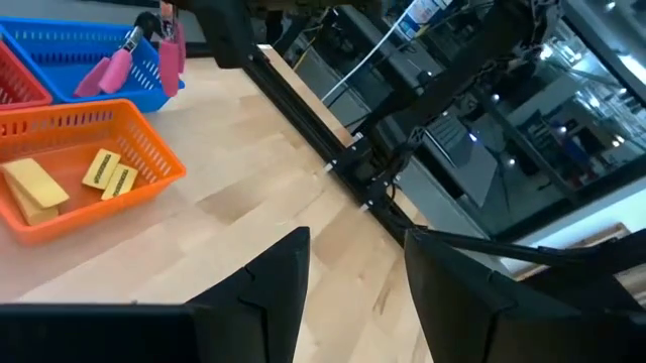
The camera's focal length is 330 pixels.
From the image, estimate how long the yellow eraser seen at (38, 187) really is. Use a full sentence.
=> Along its longest axis, the yellow eraser seen at (38, 187) measures 5.5 centimetres.
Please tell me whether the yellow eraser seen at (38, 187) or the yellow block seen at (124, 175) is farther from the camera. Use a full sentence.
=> Of the yellow eraser seen at (38, 187) and the yellow block seen at (124, 175), the one farther from the camera is the yellow block.
